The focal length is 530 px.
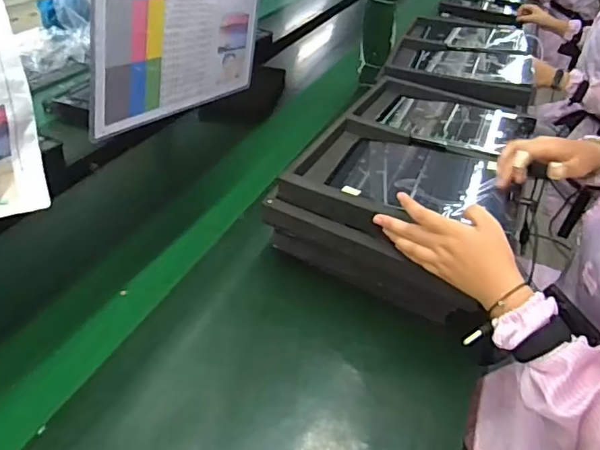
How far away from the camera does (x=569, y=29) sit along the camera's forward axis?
174.2cm

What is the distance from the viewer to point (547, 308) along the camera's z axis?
545mm

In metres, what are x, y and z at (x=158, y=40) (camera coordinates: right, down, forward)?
(-0.146, -0.193, 0.532)

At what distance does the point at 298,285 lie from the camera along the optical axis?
2.544 feet

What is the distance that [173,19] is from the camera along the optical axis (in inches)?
21.40

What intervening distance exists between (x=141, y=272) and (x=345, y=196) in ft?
1.01

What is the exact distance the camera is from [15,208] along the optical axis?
43.4 centimetres

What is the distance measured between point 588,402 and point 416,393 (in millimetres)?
193

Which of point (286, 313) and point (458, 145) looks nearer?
point (286, 313)

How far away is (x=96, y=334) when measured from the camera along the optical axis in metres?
0.68

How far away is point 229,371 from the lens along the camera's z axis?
64.5cm

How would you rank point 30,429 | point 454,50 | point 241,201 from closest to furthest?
point 30,429, point 241,201, point 454,50

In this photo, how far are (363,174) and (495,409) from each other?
36.6 cm

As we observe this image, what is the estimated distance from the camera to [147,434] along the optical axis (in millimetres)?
580

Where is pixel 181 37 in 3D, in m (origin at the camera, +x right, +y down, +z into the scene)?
(-0.131, -0.209, 0.565)

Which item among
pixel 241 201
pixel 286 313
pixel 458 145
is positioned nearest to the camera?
pixel 286 313

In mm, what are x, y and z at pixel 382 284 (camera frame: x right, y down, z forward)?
(112, 75, 723)

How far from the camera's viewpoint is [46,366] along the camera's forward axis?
25.12 inches

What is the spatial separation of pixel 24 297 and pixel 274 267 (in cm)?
32.7

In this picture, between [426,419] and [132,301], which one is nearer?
[426,419]

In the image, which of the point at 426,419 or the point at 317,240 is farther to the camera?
the point at 317,240

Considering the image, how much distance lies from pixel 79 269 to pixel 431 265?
48.8cm

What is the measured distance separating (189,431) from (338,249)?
0.28 m
